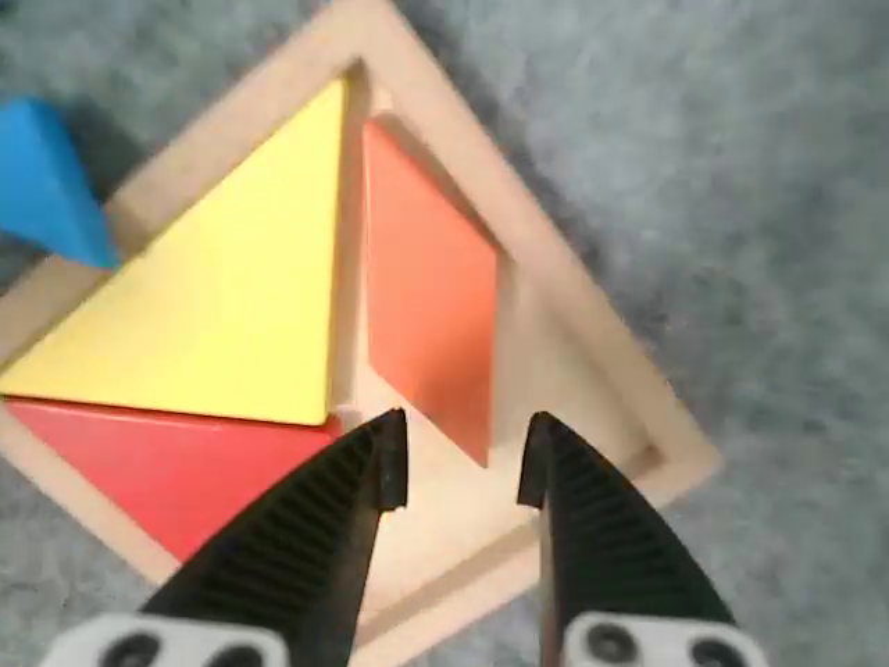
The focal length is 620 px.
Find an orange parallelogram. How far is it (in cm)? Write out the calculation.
Pixel: (429, 291)
Opposite edges: (367, 293), (496, 291)
Size in pixels = √((496 - 367)² + (293 - 291)²) = 129 px
Real size ≈ 2.6 cm
Distance from the camera = focal length × real size / size in pixels = 620 × 2.6 / 129 = 12.5 cm
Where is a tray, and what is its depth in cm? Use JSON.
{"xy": [611, 348], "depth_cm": 13.3}
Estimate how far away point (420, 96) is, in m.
0.11
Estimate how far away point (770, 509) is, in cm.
15.2
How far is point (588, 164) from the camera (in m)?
0.12
